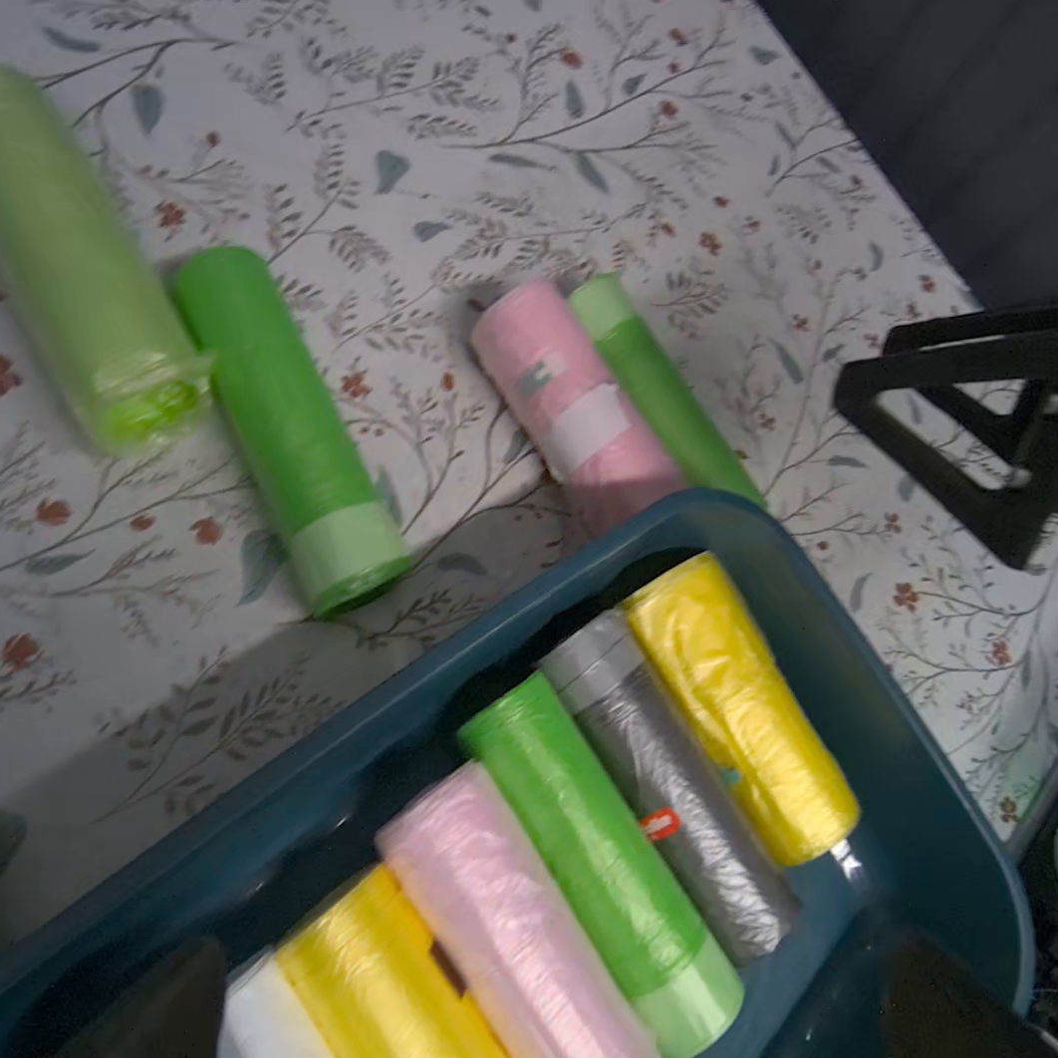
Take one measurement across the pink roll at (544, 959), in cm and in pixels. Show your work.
Real size ≈ 4.3 cm
Edges: (477, 1003), (585, 934)
Apparent size = √((585 - 477)² + (1003 - 934)²) = 128 px
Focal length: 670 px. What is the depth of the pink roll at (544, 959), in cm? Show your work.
Depth = focal length · real size / apparent size = 670 · 4.3 / 128 = 22.5 cm
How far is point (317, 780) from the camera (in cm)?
24.1
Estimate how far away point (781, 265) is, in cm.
46.2
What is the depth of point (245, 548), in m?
0.288
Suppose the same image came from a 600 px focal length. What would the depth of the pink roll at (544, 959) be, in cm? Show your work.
Depth = focal length · real size / apparent size = 600 · 4.3 / 128 = 20.2 cm
